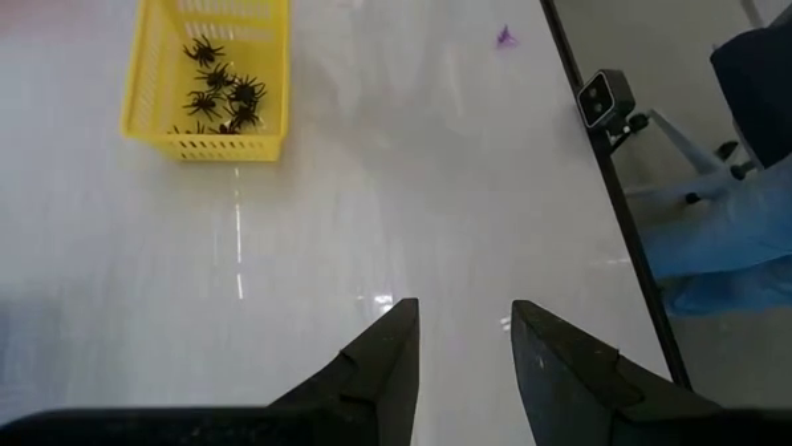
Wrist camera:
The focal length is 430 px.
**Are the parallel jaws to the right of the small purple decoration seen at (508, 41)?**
Nope

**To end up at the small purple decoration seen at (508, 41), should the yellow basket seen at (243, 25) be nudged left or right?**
Right

